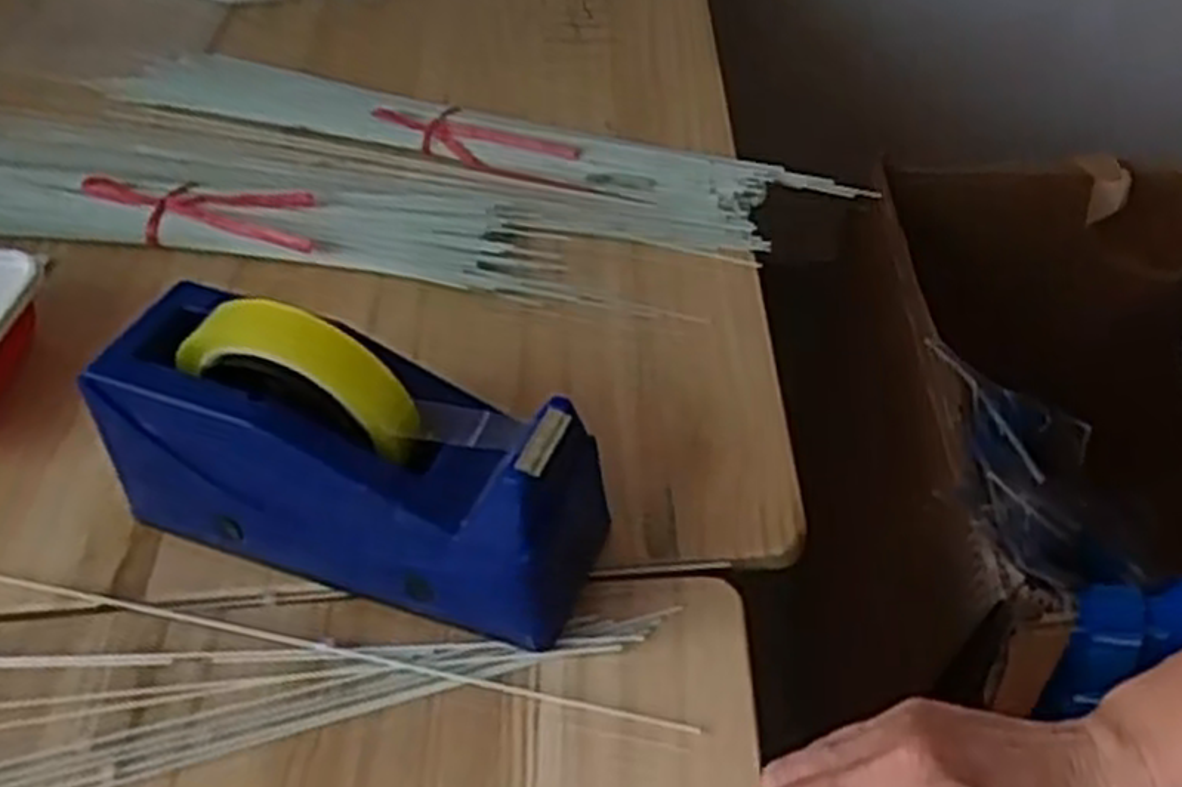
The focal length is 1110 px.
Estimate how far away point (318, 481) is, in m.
0.427
